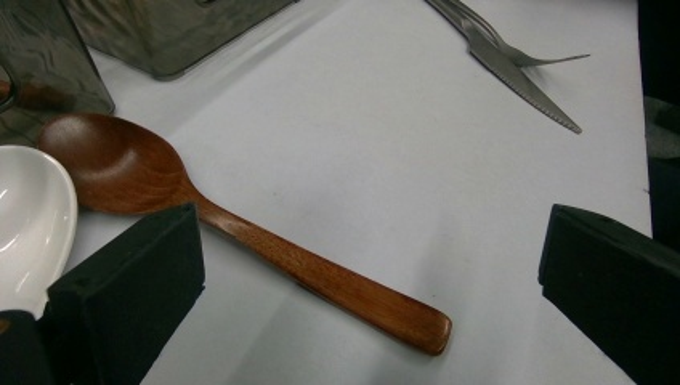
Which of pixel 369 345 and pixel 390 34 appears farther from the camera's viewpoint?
pixel 390 34

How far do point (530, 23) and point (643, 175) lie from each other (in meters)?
0.170

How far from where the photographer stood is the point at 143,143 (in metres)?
0.153

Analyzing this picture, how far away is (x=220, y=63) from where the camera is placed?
0.710ft

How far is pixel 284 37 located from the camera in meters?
0.242

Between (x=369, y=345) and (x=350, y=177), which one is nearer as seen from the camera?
(x=369, y=345)

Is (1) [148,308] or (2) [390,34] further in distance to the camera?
(2) [390,34]

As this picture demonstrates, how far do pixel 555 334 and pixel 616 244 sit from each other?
0.271 ft

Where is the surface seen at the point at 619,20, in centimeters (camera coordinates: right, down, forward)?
(25.6, -15.6, 31.4)

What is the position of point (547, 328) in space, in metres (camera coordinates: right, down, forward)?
(0.079, 0.052, 0.130)

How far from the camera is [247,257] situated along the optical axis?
0.138 meters

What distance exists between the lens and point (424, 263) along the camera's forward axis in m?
0.142

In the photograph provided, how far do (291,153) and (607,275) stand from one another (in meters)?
0.136

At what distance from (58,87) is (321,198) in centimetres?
12.5

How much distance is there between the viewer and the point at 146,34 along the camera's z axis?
0.179 m

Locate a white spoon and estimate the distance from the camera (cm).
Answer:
[29,217], 12.6 cm

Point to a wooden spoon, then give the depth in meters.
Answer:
[242,236], 0.135 meters

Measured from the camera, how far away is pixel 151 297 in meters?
0.065

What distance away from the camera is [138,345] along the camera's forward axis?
62 millimetres
